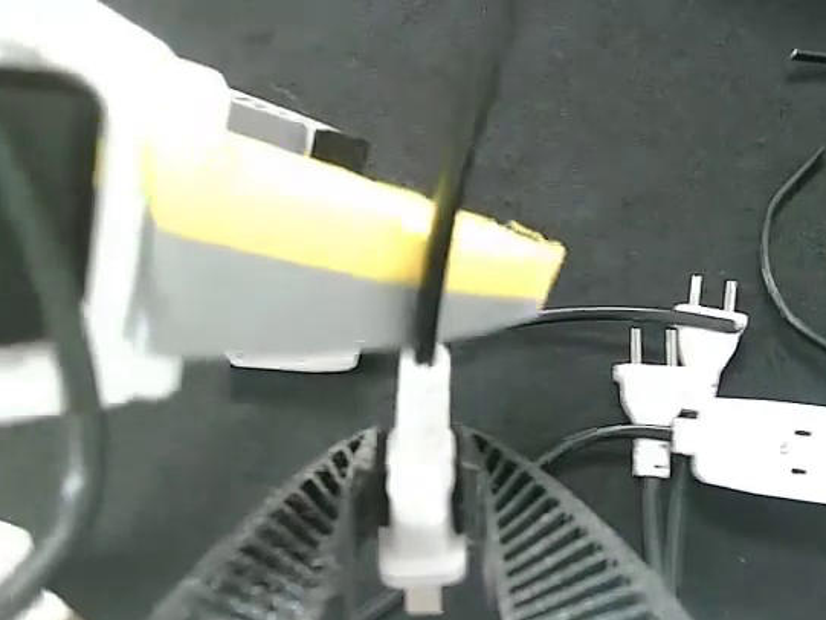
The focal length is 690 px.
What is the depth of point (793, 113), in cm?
29.3
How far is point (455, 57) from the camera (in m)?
0.324
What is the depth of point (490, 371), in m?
0.254
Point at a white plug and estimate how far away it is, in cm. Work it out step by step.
Position in the image: (796, 451)
Endpoints: (768, 496), (780, 402)
Apparent size = sqrt((780 - 768)**2 + (496 - 402)**2) = 95 px
Real size ~ 2.9 cm
Depth = focal length * real size / apparent size = 690 * 2.9 / 95 = 21.1 cm
